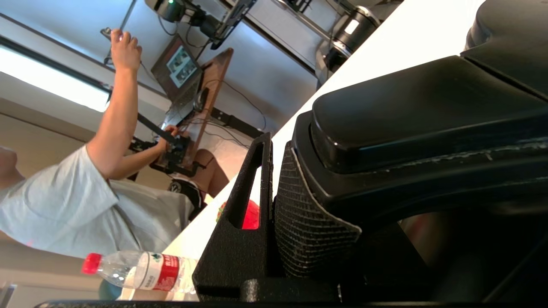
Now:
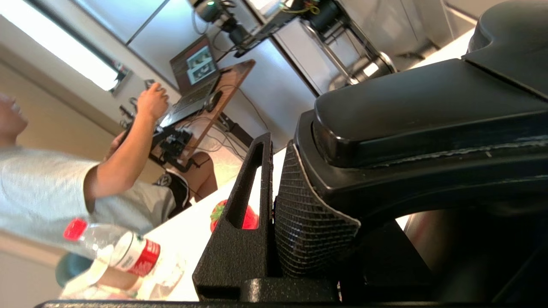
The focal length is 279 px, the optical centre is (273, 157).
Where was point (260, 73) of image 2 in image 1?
[244, 58]
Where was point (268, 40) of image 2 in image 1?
[241, 23]
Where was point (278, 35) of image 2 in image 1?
[251, 14]
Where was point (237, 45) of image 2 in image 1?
[211, 37]
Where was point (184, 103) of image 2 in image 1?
[175, 108]
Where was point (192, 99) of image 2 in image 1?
[181, 103]
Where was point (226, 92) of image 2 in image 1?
[212, 88]
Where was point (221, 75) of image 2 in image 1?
[204, 72]
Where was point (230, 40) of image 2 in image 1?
[203, 34]
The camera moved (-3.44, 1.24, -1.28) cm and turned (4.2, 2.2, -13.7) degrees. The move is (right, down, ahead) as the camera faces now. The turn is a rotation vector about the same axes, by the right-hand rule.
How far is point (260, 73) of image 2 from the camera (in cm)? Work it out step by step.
Match in image 1: (244, 58)
Lens distortion: small
Corrected for the turn = (244, 58) rotated by (-4.2, -2.2, 13.7) degrees = (255, 75)
Parallax in x = 255 - 260 = -5 px, too small to triangulate
Depth ≈ 169.2 cm
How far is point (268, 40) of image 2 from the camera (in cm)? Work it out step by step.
Match in image 1: (241, 23)
Lens distortion: small
Corrected for the turn = (241, 23) rotated by (-4.2, -2.2, 13.7) degrees = (261, 42)
Parallax in x = 261 - 268 = -7 px, too small to triangulate
Depth ≈ 155.0 cm
